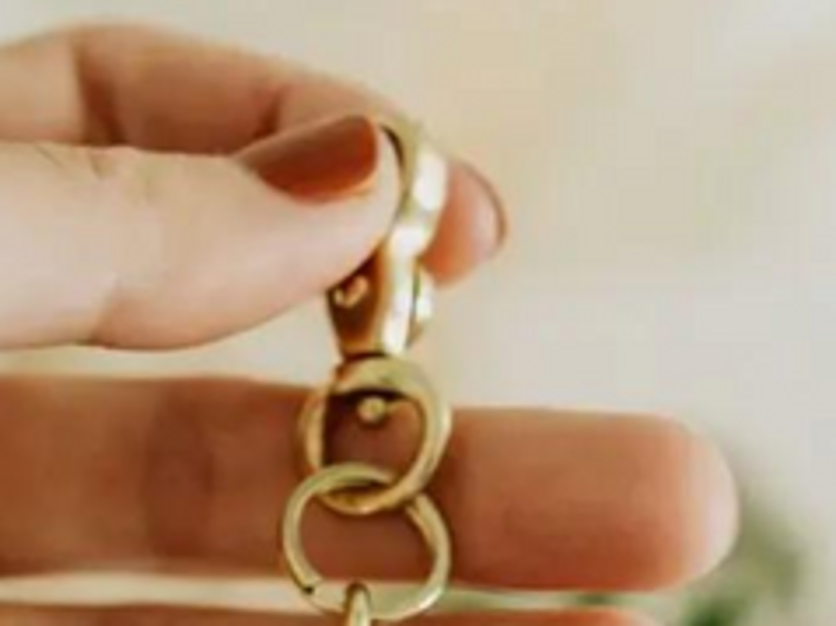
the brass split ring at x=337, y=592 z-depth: 0.296 m
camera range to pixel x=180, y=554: 0.329 m
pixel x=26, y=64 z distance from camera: 0.317 m
